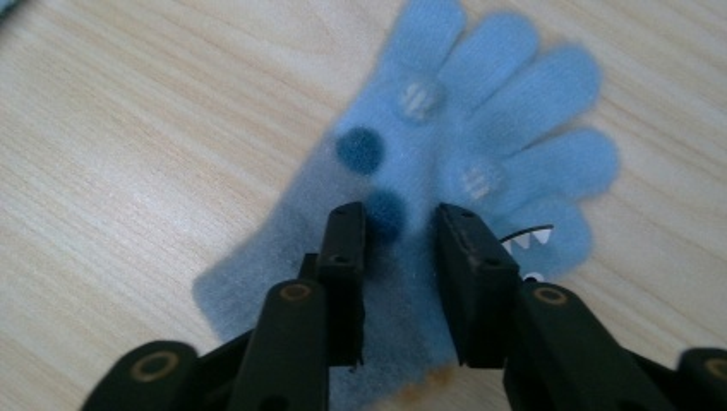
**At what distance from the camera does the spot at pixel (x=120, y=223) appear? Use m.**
0.116

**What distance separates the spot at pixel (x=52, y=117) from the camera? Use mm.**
118

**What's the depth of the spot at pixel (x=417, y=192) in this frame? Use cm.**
9.2

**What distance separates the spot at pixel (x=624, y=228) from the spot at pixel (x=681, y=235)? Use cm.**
1.6

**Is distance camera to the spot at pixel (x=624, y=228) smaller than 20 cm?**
yes

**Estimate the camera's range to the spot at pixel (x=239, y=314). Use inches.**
4.5

